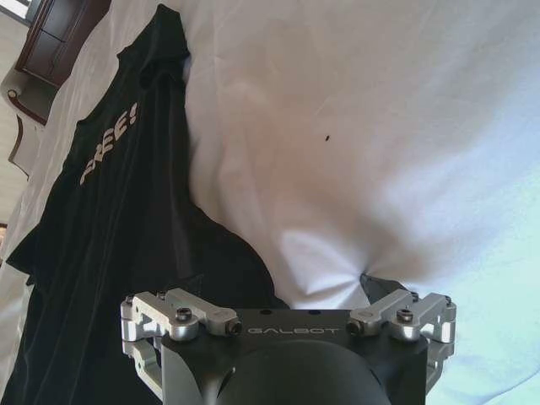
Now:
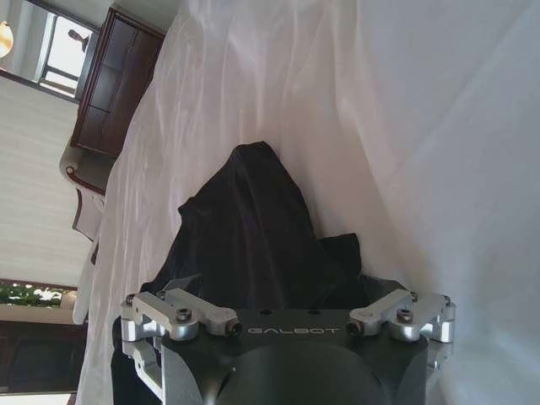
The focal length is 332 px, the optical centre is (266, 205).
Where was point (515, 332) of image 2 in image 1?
[242, 74]
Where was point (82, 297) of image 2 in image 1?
[10, 234]
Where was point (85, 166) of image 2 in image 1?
[30, 94]
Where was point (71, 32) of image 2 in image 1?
out of view
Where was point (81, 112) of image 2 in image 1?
[31, 36]
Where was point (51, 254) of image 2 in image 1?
out of view
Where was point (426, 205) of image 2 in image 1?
[231, 33]
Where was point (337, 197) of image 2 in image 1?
[201, 45]
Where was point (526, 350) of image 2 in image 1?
[243, 79]
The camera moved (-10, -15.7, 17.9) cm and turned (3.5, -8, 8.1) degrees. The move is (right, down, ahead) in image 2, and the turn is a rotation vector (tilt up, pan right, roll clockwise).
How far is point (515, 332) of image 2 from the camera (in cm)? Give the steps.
In image 1: (242, 74)
Lens distortion: small
With the camera's turn undone = (242, 74) rotated by (-3.5, 8, -8.1) degrees = (272, 99)
Parallax in x = 272 - 515 = -243 px
Pixels from centre = 272 - 266 = 6 px
Depth = (focal length * move right - pixels from centre * move ahead) / parallax = (332 * (-10) - 6 * 17.9) / (-243) = (-3320 - 107.4) / (-243) = -3427.4 / (-243) = 14.1 cm
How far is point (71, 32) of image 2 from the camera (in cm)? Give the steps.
In image 1: out of view, so can't triangulate
Depth ~ 271.2 cm
